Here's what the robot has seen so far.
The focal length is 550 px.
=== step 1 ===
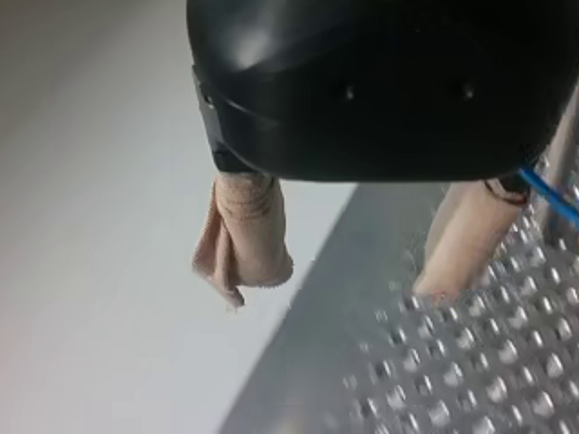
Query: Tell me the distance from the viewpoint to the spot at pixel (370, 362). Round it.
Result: I'd estimate 0.26 m.
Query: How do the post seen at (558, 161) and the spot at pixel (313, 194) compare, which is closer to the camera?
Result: The post seen at (558, 161), by the look of it.
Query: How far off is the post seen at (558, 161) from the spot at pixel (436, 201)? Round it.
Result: It's about 0.08 m.
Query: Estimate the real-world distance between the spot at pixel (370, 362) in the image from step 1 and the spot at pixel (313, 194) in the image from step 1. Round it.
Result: 0.12 m or so.
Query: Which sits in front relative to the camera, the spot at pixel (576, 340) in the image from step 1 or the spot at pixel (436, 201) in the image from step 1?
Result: Should be the spot at pixel (576, 340) in the image from step 1.
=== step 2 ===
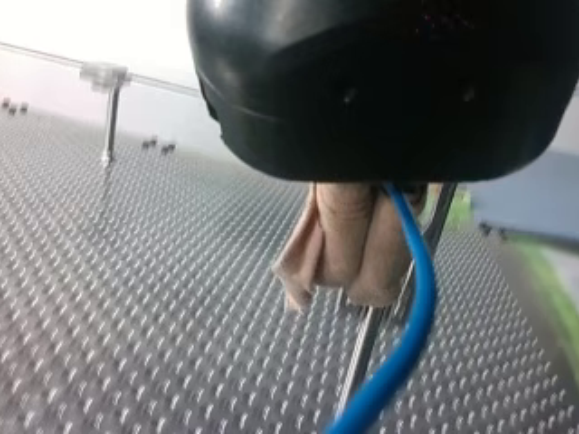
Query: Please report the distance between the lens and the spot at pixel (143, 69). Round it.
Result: It's roughly 1.39 m from the lens.
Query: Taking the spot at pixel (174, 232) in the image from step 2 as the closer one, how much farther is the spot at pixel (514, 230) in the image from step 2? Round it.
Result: Approximately 0.28 m.
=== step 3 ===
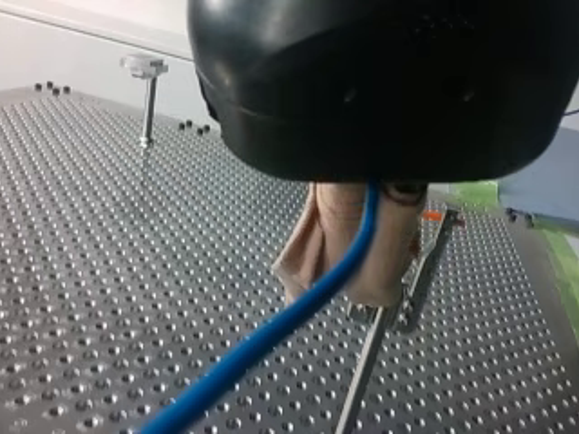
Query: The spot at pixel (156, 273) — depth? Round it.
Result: That's 0.45 m.
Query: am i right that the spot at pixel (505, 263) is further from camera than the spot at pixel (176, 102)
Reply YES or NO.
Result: NO
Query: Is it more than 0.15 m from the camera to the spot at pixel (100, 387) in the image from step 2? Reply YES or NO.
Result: YES
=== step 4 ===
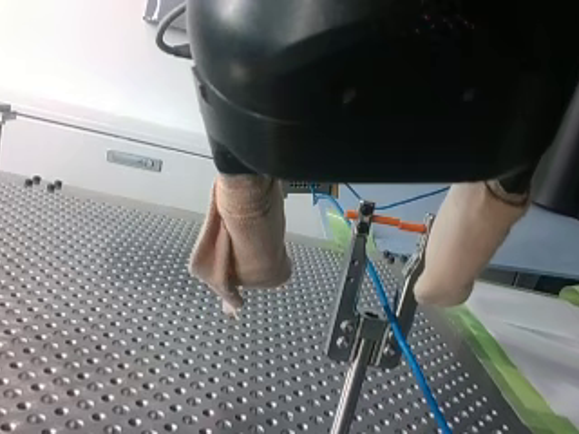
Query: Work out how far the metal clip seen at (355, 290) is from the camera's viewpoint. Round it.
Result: Its depth is about 0.20 m.
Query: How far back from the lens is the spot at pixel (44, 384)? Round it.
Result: Looks like 0.34 m.
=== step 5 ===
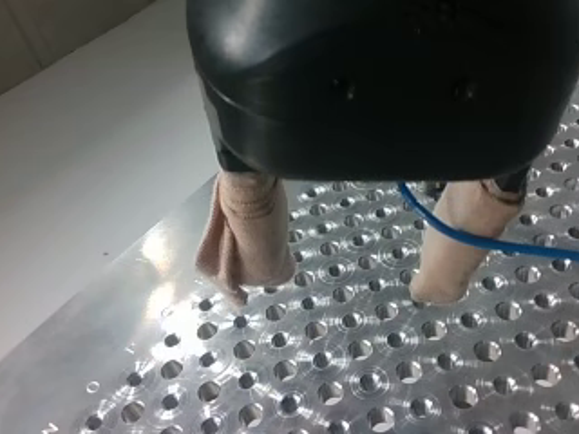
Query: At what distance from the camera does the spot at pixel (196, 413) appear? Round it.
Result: About 0.20 m.
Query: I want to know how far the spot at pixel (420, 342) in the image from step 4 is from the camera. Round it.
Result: It's 0.53 m away.
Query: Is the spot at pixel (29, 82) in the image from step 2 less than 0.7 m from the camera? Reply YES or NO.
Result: NO
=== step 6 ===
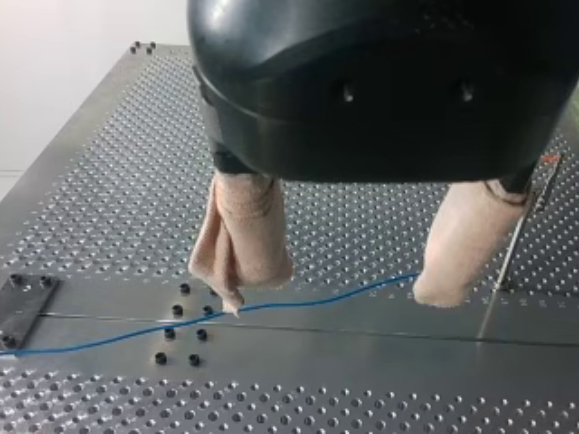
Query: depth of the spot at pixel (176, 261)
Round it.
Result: Its depth is about 0.61 m.
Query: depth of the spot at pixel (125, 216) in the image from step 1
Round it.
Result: Roughly 0.37 m from the viewpoint.
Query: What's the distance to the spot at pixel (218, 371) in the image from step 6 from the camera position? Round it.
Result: Close to 0.50 m.
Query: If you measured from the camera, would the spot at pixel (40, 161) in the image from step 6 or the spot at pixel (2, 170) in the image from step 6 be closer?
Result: The spot at pixel (40, 161) in the image from step 6 is closer.
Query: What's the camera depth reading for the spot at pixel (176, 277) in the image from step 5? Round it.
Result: It's about 0.25 m away.
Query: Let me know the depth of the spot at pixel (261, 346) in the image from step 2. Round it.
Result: 0.38 m from the camera.
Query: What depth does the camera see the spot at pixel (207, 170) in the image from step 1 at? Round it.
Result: It's about 0.38 m away.
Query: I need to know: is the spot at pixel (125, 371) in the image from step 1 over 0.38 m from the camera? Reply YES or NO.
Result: NO
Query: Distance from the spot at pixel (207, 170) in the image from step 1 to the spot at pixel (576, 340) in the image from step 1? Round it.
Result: roughly 0.25 m
